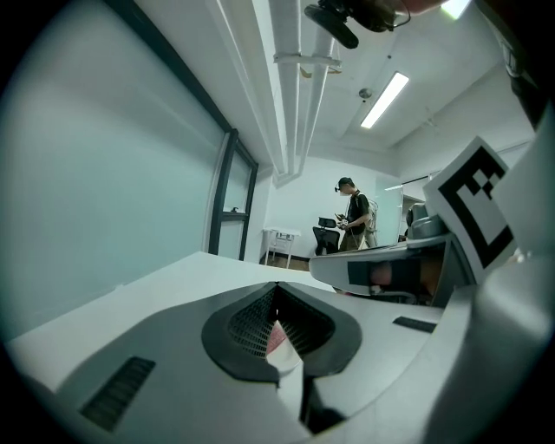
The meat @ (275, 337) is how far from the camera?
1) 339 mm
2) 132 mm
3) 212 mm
3
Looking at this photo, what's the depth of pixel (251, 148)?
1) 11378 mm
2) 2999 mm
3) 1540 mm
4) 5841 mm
3
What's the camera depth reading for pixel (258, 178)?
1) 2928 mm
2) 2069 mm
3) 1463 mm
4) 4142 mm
2
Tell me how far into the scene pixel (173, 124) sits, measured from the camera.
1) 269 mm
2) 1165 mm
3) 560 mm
3
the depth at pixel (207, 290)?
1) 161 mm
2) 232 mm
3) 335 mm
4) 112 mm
3
